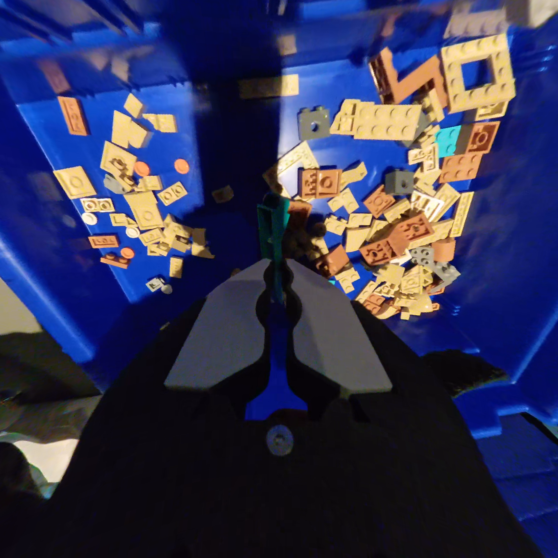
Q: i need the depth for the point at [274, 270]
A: 13.5 centimeters
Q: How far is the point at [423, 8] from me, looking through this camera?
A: 8.4 centimeters
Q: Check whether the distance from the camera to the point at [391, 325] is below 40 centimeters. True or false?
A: true
